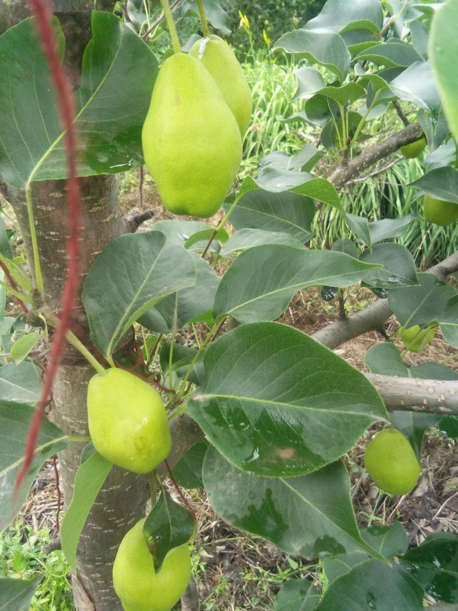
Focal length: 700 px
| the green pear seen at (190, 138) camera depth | 13.9 in. |
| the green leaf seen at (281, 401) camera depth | 15.9 in. |
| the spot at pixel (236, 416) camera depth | 16.3 in. |
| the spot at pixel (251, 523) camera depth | 16.8 in. |
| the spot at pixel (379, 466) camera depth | 23.3 in. |
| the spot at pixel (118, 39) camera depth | 15.8 in. |
